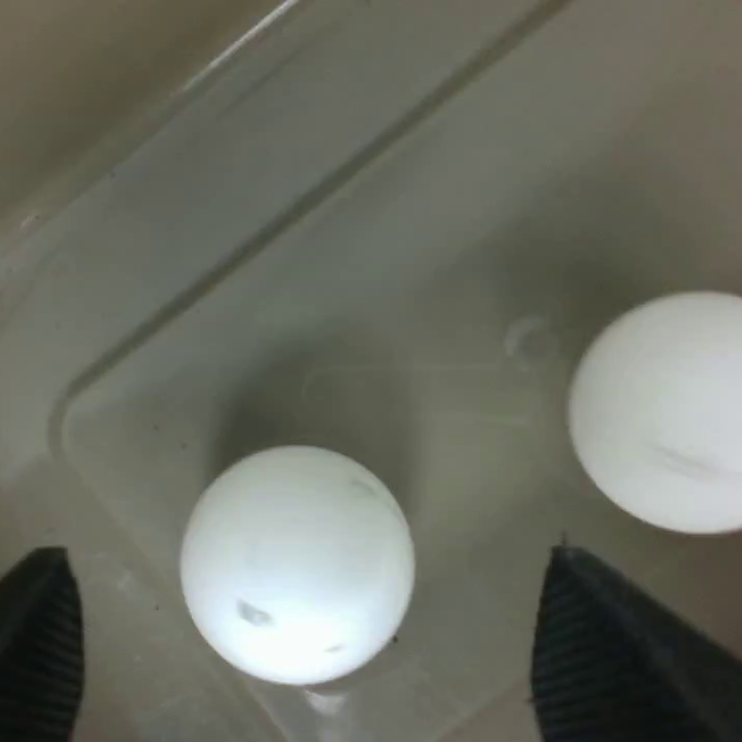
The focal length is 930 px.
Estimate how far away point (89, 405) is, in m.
0.173
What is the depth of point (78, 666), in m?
0.116
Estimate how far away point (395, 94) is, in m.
0.172
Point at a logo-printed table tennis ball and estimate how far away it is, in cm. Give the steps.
Position in the image: (701, 413)
Edges: (702, 293), (702, 533)
Span in the image = 533 - 293 = 240 px
Actual span: about 3.5 cm
Depth = focal length * actual span / span in the image = 930 * 3.5 / 240 = 13.6 cm
